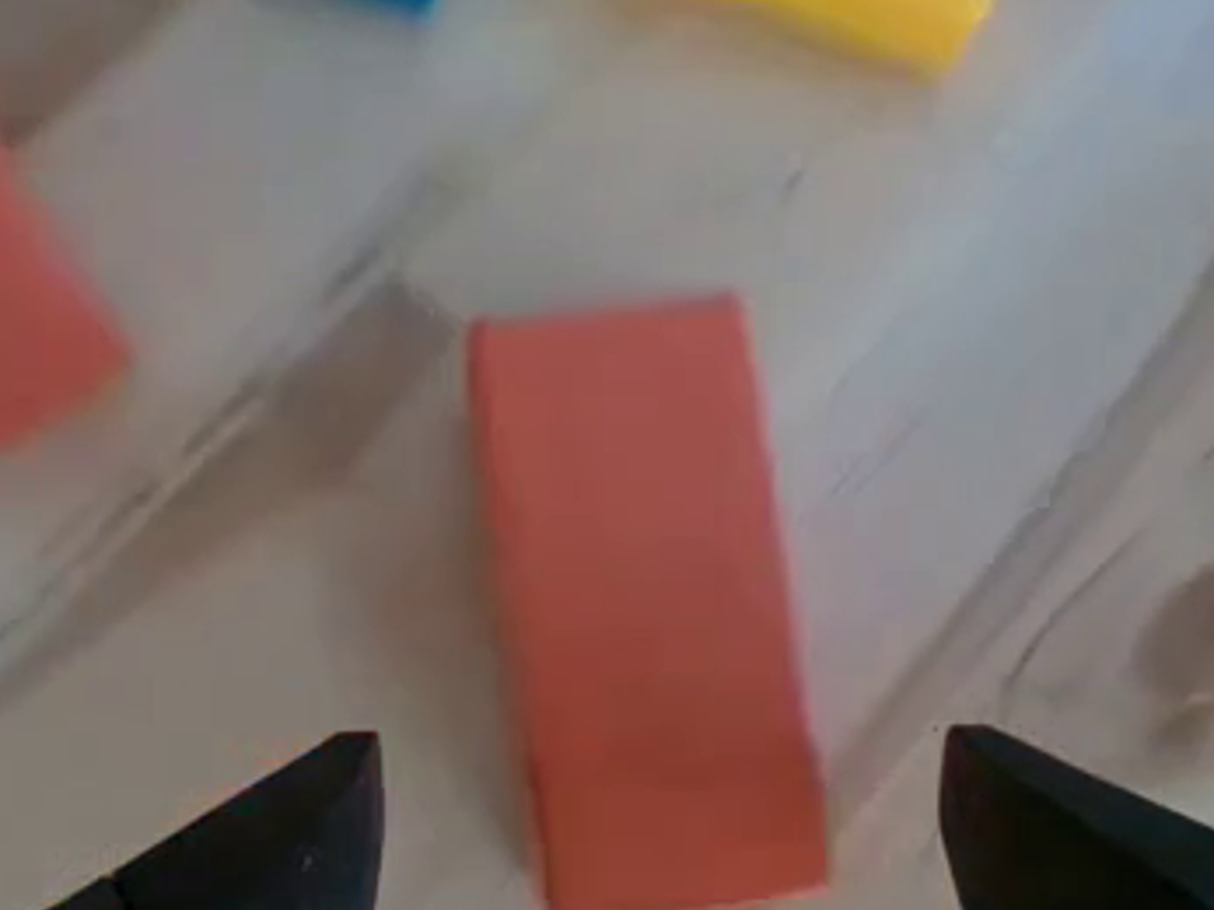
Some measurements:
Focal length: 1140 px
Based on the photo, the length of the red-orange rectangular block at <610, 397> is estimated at 60 mm.
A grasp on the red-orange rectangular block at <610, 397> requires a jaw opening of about 29 mm.
